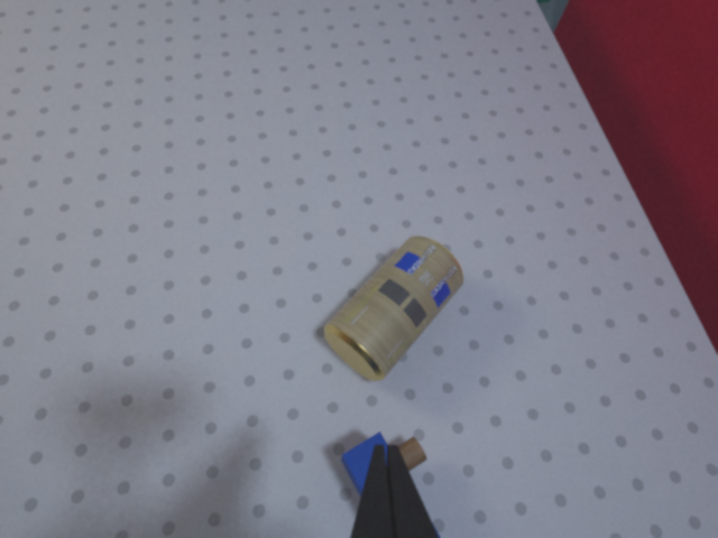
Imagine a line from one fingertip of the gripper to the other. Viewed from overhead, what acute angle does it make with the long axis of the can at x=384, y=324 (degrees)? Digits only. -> 51
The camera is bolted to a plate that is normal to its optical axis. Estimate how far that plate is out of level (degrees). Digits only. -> 26
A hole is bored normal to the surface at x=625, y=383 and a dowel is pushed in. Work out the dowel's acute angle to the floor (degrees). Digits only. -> 90
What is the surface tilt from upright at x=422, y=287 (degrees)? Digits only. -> 70
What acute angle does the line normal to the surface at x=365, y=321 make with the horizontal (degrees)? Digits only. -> 81
